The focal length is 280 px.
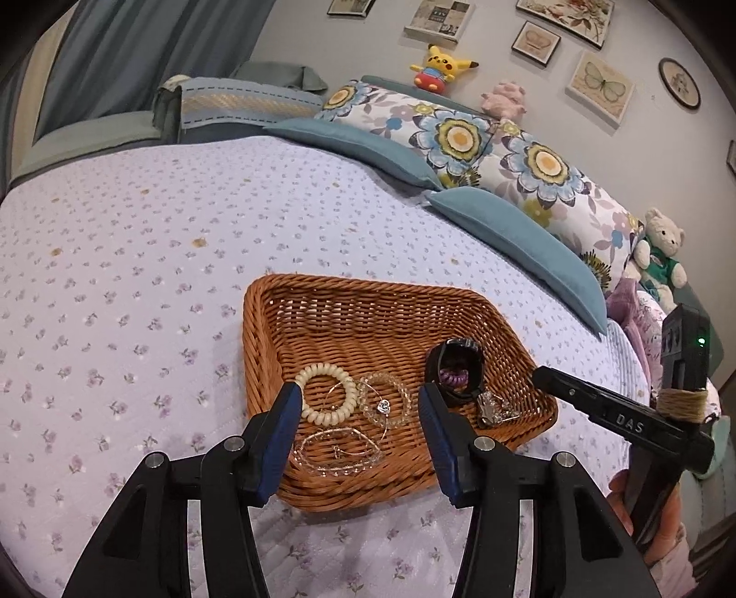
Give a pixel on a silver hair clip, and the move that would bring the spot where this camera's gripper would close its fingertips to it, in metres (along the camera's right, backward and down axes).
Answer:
(495, 410), offset (0.141, -0.136, 0.066)

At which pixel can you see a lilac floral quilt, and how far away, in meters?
(138, 276), 0.240 meters

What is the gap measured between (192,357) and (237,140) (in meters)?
0.889

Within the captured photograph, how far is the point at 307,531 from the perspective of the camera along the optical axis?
0.473ft

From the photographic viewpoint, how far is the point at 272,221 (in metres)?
0.422

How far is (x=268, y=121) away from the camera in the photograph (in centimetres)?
85.9

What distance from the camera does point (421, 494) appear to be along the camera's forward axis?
0.194m

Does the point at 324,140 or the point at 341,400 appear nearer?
the point at 341,400

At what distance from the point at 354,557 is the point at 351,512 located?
0.115 ft

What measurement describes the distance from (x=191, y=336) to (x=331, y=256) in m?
0.236

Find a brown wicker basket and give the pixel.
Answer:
(322,295)

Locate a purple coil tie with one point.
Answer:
(453, 380)

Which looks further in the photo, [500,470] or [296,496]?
[296,496]

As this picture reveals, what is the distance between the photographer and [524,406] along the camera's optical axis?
260 millimetres

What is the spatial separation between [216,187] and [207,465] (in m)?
0.539

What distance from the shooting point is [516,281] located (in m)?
0.598

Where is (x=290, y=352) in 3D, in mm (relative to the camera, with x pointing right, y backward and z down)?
(-64, -247, 33)

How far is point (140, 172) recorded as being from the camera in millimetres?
413

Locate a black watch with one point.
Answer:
(435, 364)

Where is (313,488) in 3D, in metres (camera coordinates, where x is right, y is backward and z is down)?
(-0.025, -0.124, 0.089)

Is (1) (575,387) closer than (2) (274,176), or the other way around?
(1) (575,387)

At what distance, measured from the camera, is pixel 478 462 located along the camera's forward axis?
0.234ft

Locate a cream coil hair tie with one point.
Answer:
(343, 400)
